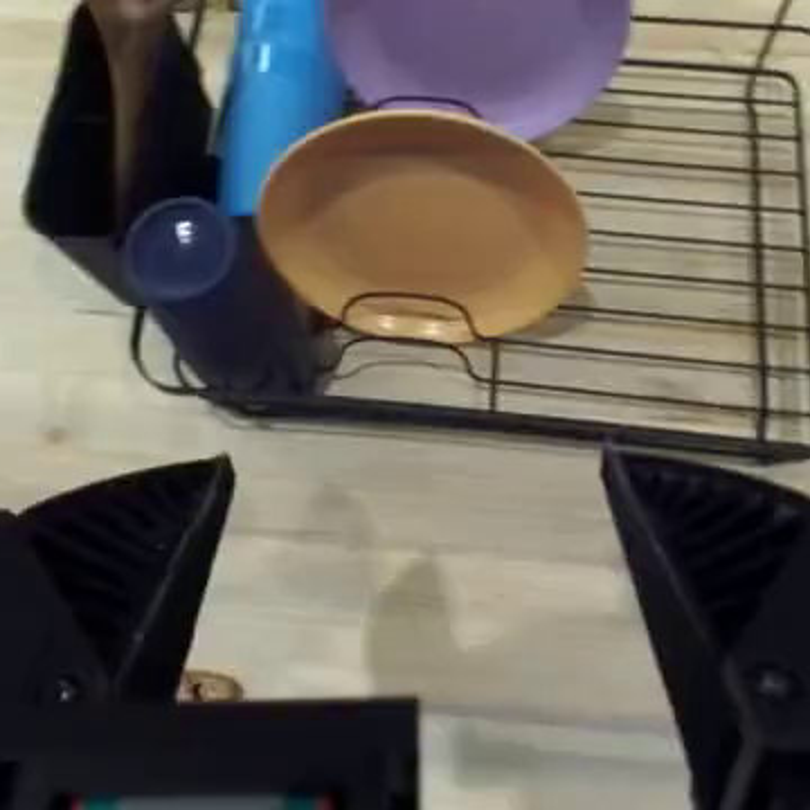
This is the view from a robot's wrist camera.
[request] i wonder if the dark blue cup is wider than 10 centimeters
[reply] no
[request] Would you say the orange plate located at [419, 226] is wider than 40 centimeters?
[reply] no
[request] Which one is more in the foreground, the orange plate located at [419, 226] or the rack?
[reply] the orange plate
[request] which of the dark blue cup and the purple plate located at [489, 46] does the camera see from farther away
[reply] the purple plate
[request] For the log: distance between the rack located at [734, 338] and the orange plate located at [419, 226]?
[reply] 21.9 centimeters
